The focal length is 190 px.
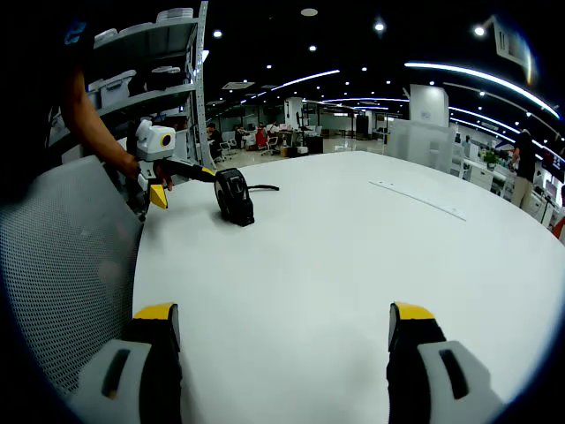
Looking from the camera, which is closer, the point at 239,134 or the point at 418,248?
the point at 418,248

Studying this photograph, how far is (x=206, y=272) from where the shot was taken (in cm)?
21.0

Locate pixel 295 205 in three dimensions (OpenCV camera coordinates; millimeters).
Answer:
(18, -26, 371)

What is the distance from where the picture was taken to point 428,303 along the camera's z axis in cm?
14.2

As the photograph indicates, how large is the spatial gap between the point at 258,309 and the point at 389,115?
23.167 ft

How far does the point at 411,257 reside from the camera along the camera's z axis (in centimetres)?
21.0

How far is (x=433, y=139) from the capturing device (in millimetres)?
768

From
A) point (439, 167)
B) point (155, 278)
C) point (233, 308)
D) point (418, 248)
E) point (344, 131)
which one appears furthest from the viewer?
point (344, 131)

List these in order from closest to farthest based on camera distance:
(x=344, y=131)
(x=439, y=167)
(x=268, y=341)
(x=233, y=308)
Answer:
1. (x=268, y=341)
2. (x=233, y=308)
3. (x=439, y=167)
4. (x=344, y=131)

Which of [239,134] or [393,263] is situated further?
[239,134]

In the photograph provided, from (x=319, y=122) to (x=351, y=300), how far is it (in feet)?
20.07

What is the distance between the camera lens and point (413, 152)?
87.8 centimetres

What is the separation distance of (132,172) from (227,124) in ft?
20.66

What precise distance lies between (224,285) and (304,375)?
128 millimetres

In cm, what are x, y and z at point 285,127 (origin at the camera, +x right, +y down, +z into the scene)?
(-2.6, -266.3, 502.4)

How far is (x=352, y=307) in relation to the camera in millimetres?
158

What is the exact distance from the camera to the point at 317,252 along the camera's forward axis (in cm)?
23.9

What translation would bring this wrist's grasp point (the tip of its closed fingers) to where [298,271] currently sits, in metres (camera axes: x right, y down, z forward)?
(0.010, 0.000, 0.084)

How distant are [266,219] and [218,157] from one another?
201.90 inches

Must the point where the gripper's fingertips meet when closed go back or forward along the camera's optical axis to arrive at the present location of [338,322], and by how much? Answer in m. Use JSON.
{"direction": "forward", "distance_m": 0.020}

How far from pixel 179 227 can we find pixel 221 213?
0.09 meters

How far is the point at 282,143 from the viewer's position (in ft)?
16.39

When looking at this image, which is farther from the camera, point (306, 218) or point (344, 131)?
point (344, 131)

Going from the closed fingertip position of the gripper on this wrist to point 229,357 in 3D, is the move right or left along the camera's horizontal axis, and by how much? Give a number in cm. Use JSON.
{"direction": "left", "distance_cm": 5.1}

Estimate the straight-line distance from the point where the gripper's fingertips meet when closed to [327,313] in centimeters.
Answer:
5.4

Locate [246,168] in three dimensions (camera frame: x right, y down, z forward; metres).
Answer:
(-0.155, -0.195, 0.698)

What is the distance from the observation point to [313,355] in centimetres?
11.9
